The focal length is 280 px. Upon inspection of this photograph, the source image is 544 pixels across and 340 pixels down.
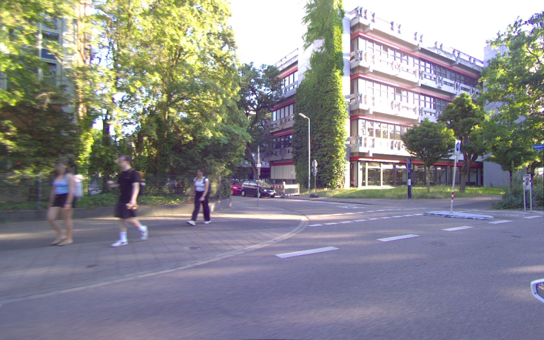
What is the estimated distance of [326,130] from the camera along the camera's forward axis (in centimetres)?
2692

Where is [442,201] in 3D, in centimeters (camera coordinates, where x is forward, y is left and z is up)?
(1763, -1062, -177)

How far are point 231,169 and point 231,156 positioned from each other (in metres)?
1.32

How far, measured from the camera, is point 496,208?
14.3 metres

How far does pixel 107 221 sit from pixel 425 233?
977cm

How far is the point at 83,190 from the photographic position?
6.12m

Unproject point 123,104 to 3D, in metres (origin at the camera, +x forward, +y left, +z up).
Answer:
(13.27, 7.15, 3.11)

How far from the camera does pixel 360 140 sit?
28072mm

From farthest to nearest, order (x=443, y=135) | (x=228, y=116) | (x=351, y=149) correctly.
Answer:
(x=351, y=149), (x=443, y=135), (x=228, y=116)

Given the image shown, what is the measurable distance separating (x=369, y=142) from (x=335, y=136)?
5.43 meters

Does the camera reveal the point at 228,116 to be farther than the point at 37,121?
Yes

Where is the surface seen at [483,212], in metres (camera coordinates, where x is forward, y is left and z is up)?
(12.53, -9.39, -1.73)

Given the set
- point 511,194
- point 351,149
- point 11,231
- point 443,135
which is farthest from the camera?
point 351,149

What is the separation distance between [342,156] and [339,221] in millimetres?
18899

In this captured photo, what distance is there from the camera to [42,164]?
9.05m

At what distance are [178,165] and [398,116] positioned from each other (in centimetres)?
2910

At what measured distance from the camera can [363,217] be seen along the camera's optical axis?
11.0 m

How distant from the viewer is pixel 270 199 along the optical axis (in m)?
22.0

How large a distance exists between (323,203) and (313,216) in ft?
18.5

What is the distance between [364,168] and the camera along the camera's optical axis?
97.8 feet

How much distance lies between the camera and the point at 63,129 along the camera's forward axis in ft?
30.4

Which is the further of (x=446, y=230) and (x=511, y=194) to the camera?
(x=511, y=194)
